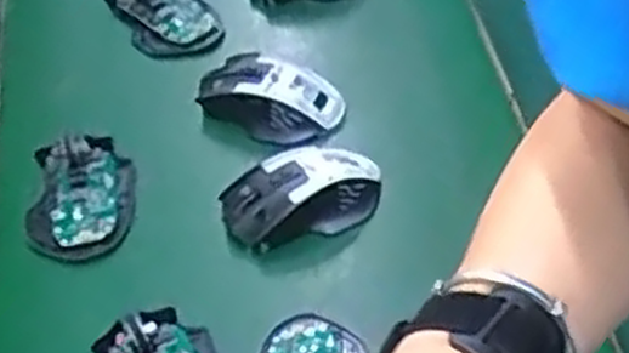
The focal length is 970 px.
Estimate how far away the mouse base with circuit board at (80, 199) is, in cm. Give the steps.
Endpoints: (80, 135), (80, 263)
Real size ≈ 9.3 cm
Apparent size = 263 - 135 = 128 px
Distance = focal length * real size / apparent size = 970 * 9.3 / 128 = 70.5 cm
